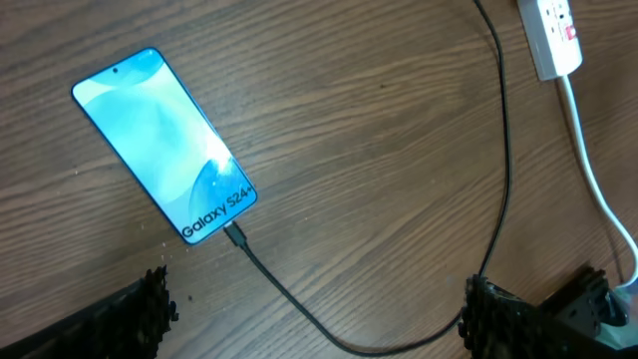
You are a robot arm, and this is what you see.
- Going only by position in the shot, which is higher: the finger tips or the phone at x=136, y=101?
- the phone at x=136, y=101
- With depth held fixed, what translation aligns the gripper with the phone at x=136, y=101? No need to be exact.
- 15 centimeters left and 1 centimeter up
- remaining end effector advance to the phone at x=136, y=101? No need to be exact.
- 19 centimeters
